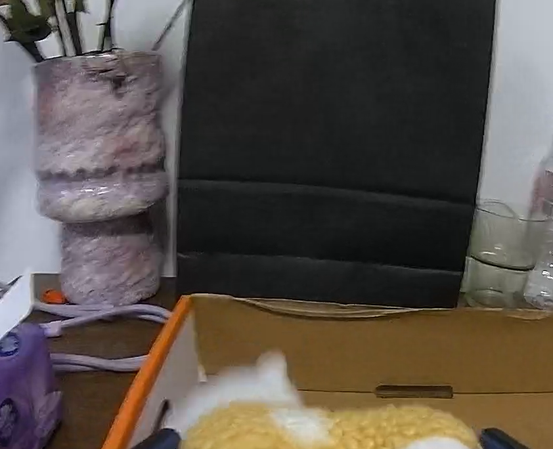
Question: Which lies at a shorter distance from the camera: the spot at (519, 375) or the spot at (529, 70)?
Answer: The spot at (519, 375).

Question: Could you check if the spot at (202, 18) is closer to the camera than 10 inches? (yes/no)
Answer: No.

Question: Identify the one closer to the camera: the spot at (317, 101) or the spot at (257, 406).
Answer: The spot at (257, 406).

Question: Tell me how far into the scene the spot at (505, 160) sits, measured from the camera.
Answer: 19.6 inches.

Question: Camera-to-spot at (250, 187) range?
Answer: 16.3 inches.

